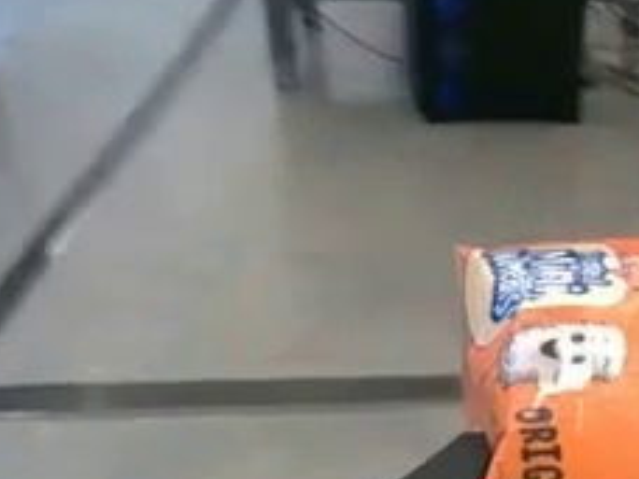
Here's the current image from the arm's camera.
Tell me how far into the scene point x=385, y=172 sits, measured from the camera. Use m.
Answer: 2.337 meters
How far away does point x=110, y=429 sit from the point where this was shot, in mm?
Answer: 1602 millimeters
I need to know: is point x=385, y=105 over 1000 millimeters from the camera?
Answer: yes
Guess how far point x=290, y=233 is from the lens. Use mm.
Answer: 2117 millimeters
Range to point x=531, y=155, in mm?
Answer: 2348 millimeters
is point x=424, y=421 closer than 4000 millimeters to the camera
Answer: yes
